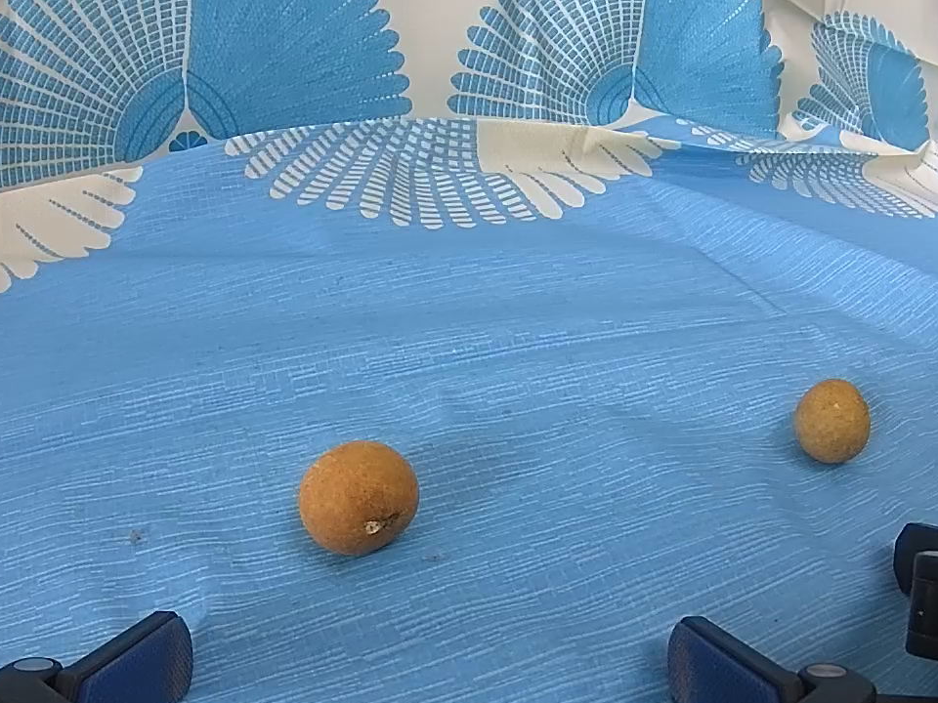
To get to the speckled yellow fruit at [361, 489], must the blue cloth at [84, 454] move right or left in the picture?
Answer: right
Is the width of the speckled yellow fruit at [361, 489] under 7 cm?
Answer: yes
